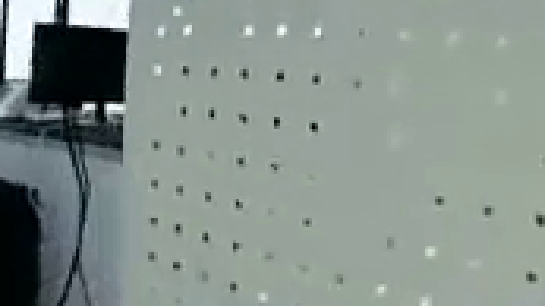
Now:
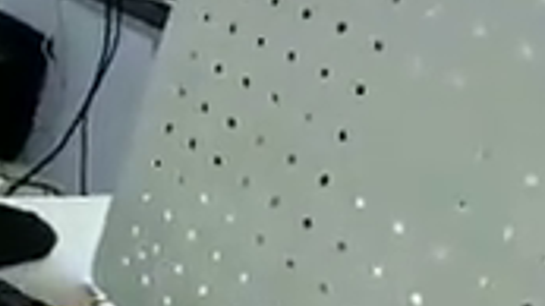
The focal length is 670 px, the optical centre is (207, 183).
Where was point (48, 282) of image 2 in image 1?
out of view
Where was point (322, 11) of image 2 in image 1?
[256, 111]
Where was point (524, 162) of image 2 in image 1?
[477, 195]
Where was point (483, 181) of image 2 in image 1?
[445, 225]
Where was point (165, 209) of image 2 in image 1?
out of view
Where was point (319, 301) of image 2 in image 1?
out of view
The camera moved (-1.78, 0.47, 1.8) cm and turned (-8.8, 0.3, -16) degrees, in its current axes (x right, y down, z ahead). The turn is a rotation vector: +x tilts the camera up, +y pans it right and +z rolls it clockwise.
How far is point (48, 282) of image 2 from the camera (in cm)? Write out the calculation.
Match in image 1: out of view, so can't triangulate
Estimated depth ~ 50.6 cm
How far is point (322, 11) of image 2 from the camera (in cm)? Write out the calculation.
Match in image 1: (256, 111)
Lens distortion: too large to triangulate
Estimated depth ~ 35.5 cm
